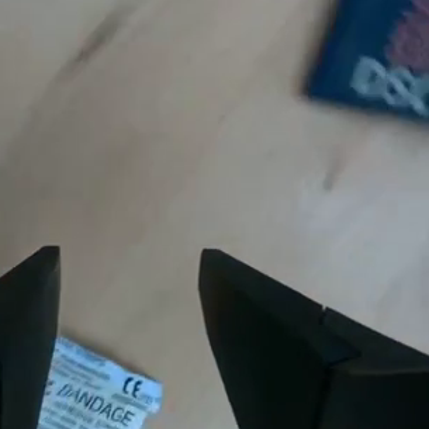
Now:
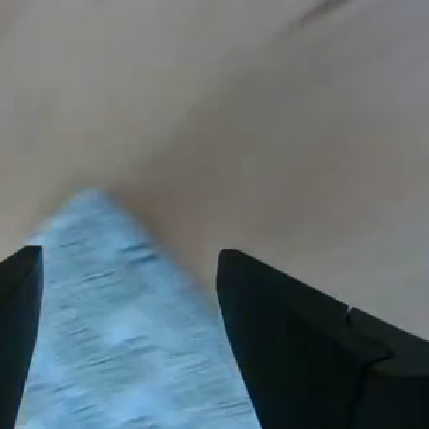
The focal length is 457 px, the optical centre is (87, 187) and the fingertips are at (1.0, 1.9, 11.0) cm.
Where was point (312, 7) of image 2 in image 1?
[72, 56]
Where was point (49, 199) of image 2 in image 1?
out of view
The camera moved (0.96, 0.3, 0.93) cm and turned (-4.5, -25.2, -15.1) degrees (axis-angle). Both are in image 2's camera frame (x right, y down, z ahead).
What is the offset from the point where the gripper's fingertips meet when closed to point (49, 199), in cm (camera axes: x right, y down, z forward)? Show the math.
In image 1: out of view, so can't triangulate
Estimated depth ≈ 12.8 cm
Right of the camera = (x - centre x) * depth / focal length = (49 - 87) * 12.8 / 457 = -1.1 cm
Down from the camera = (y - centre y) * depth / focal length = (199 - 187) * 12.8 / 457 = 0.3 cm
From the fingertips = (right, down, depth) - fingertips = (-1.1, 0.3, 12.8) - (1.0, 1.9, 11.0) = (-2.1, -1.6, 1.8) cm
Would closing now pinch that exact spot? no
